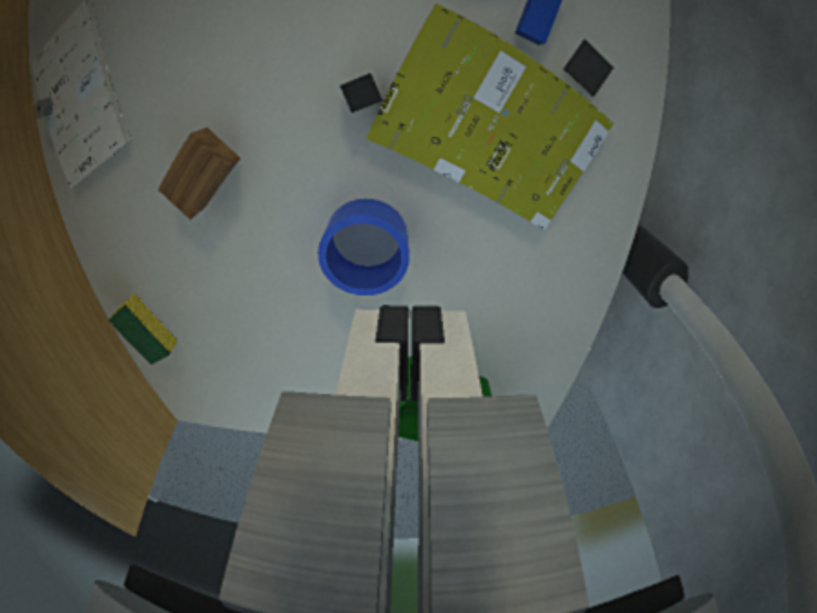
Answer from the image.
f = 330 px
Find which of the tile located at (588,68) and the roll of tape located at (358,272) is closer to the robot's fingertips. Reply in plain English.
the roll of tape
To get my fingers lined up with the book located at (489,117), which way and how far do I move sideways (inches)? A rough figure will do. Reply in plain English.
Estimate: 3 inches to the right.
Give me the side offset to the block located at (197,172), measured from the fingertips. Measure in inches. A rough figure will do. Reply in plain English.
For the block located at (197,172): 8 inches to the left.
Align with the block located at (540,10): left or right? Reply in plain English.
For the block located at (540,10), it's right.
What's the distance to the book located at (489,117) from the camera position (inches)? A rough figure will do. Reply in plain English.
The depth is 11 inches.
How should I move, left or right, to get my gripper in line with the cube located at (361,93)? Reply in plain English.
For the cube located at (361,93), it's left.
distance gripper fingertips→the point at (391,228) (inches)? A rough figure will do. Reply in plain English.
About 9 inches.
